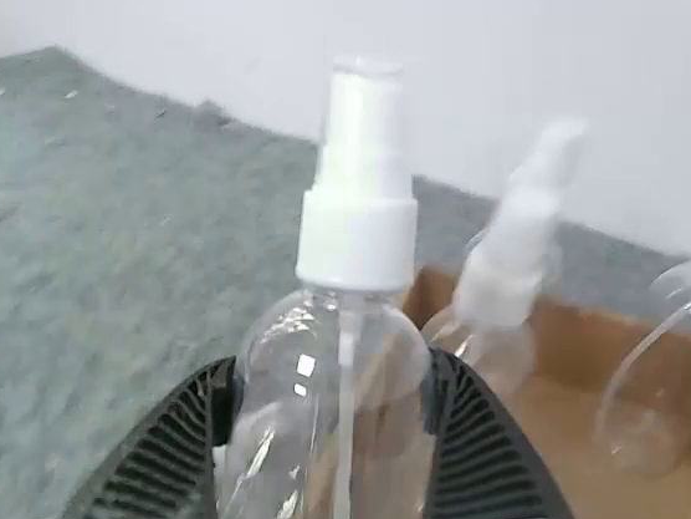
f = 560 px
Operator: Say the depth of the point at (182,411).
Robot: Around 0.103 meters
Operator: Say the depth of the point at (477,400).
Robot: Around 0.107 meters
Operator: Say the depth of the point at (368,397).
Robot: Around 0.111 meters
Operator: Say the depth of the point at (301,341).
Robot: Around 0.112 meters
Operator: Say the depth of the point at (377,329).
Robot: Around 0.109 meters
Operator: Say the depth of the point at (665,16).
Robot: Around 0.357 meters
